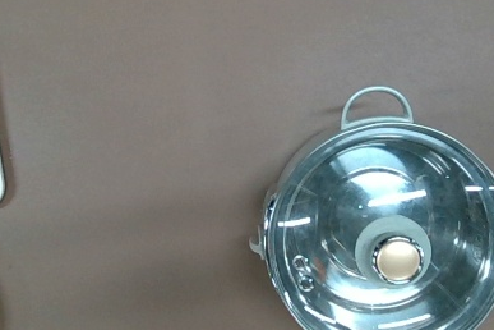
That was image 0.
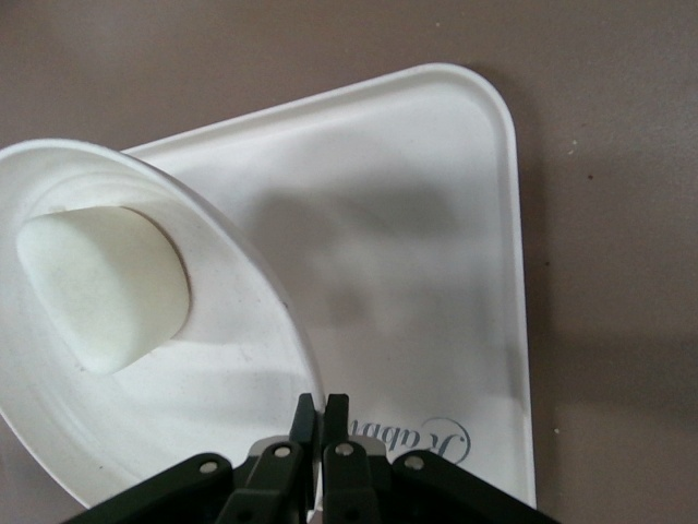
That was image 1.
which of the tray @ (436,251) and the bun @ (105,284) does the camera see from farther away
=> the tray
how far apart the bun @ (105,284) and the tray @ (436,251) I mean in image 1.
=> about 133 mm
